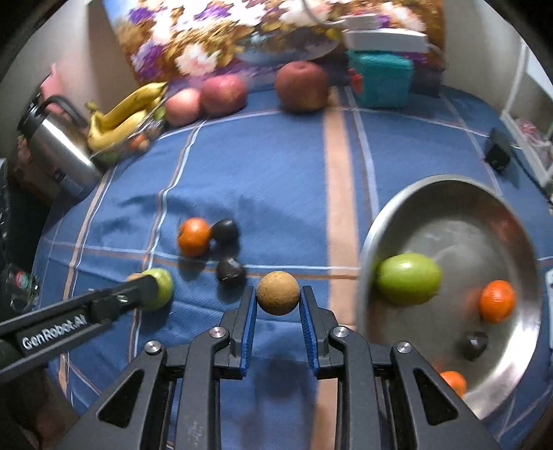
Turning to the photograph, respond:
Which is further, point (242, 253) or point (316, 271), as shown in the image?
point (242, 253)

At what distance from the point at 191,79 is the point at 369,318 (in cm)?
45.5

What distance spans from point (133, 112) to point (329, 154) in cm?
36.5

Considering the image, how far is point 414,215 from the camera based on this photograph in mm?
161

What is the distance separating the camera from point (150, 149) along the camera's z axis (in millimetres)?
316

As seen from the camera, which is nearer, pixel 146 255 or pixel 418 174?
pixel 418 174

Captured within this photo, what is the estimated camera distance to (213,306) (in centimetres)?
18.1

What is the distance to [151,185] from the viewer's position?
269 mm

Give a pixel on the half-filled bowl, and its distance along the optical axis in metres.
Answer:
[449, 194], 0.153 metres

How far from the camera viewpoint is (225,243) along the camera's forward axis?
0.192 m

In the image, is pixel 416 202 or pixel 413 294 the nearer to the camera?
pixel 413 294

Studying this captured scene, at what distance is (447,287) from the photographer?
0.142m

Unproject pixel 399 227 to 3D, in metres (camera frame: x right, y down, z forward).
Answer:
(0.104, -0.008, 0.157)

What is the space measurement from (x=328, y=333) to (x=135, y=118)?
0.416 m

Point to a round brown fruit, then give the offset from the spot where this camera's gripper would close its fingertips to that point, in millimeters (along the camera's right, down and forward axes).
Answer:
(277, 293), offset (0, -7, -19)

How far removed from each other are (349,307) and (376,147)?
178 millimetres

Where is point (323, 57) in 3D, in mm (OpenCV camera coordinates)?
(79, -295, 249)

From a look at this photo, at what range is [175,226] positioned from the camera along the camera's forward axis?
0.742ft

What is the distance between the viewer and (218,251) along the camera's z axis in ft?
0.661
